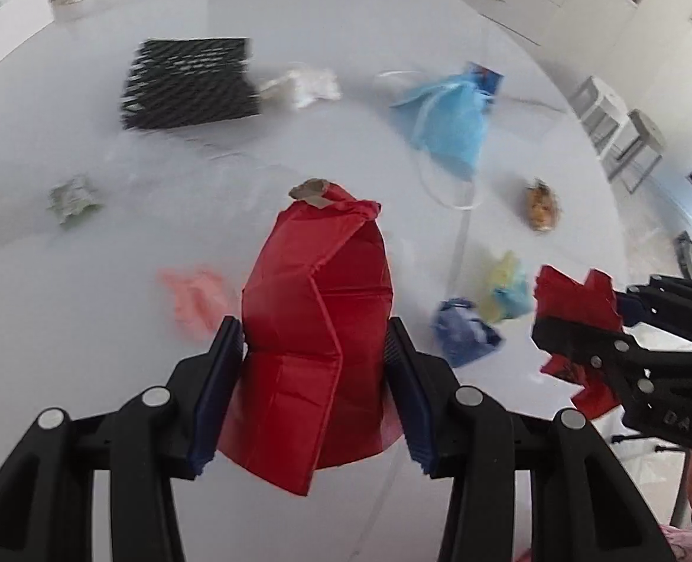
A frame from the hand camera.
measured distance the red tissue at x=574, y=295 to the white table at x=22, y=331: 0.376 m
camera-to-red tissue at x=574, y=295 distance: 0.179 m
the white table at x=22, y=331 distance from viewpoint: 0.194 m
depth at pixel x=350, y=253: 0.108 m
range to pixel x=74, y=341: 0.205 m
